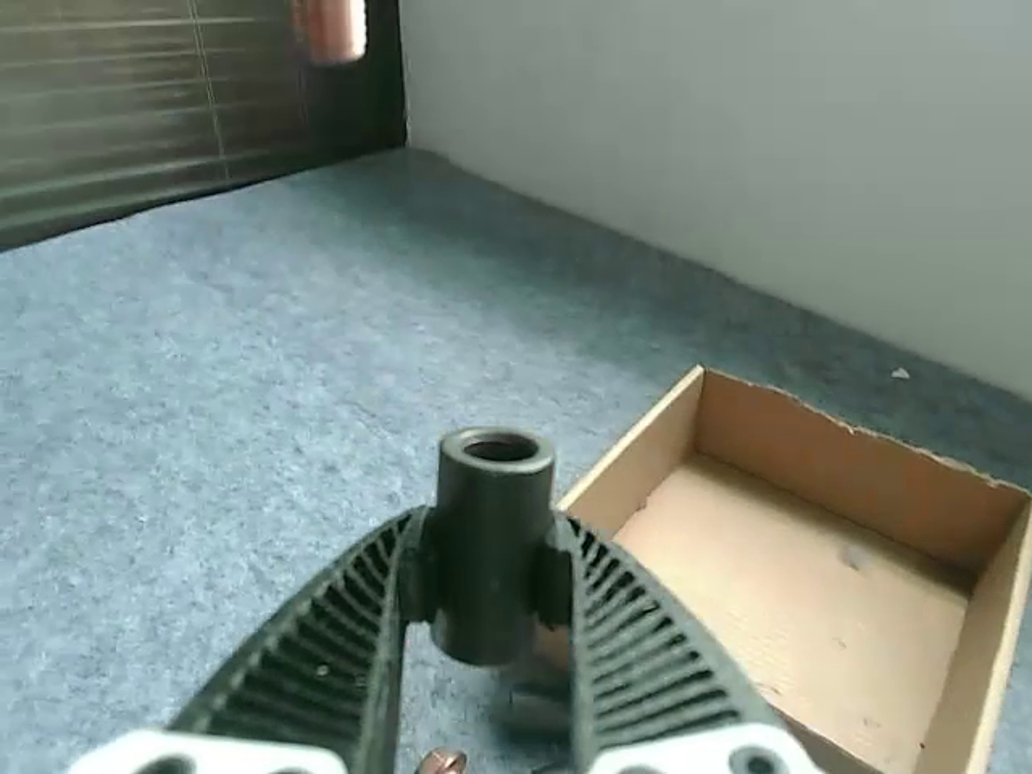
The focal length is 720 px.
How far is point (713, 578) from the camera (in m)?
0.31
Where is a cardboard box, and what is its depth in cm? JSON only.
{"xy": [850, 560], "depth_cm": 32.4}
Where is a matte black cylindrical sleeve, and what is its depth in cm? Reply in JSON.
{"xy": [489, 523], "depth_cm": 11.1}
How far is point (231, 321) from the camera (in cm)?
48.1
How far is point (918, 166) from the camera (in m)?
0.42
